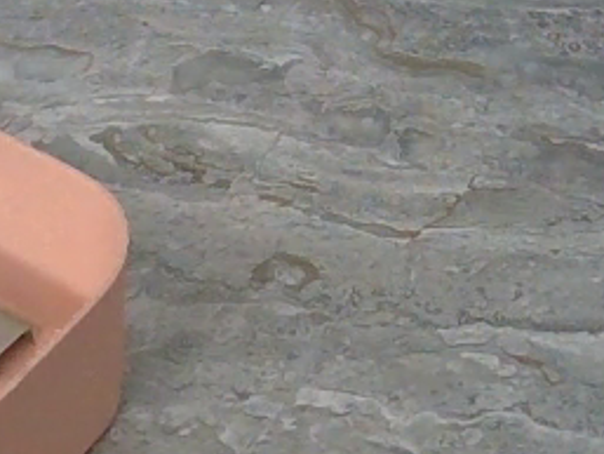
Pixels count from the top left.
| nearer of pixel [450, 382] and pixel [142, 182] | pixel [450, 382] |
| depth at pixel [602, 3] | 12 inches |
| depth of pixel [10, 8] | 11 inches |
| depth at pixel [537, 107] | 10 inches |
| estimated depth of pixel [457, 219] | 9 inches |
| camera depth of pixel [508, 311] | 8 inches |
